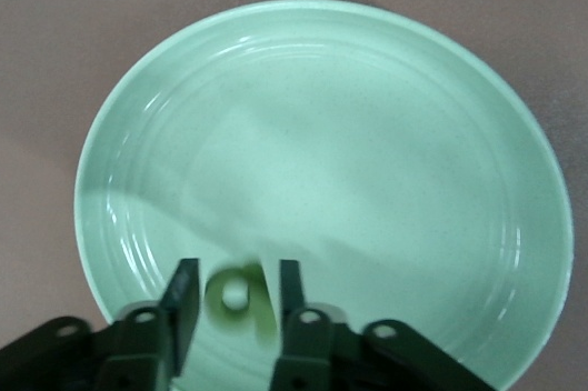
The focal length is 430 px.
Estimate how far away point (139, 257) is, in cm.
20.7
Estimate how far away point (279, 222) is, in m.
0.197
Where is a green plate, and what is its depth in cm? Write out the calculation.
Position in the image: (329, 134)
Endpoints: (75, 206), (564, 188)
Span in the image = √((564 - 75)² + (206 - 188)²) = 489 px
Actual span ≈ 19.2 cm
Distance from the camera = focal length × actual span / span in the image = 430 × 19.2 / 489 = 16.9 cm
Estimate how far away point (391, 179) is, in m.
0.182
